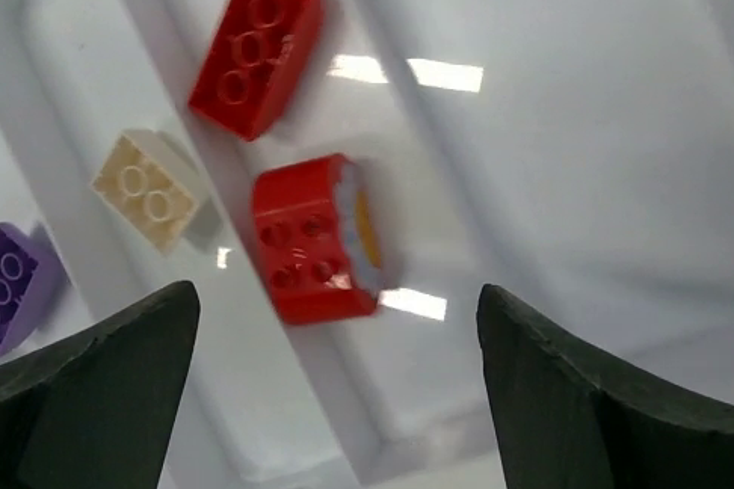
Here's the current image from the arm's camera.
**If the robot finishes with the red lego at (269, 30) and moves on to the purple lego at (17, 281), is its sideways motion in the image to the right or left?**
Left.

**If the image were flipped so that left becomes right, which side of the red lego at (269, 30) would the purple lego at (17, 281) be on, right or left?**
Right.

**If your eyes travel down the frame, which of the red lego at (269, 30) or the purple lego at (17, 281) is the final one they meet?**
The purple lego.

